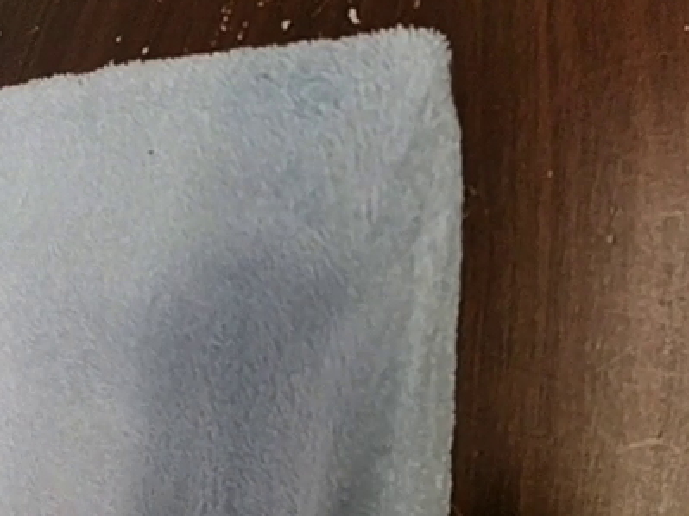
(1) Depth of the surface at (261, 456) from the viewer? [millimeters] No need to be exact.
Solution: 137 millimeters
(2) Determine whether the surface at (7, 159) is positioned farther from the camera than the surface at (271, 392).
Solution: Yep
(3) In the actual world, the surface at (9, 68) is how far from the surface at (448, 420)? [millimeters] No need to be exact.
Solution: 207 millimeters
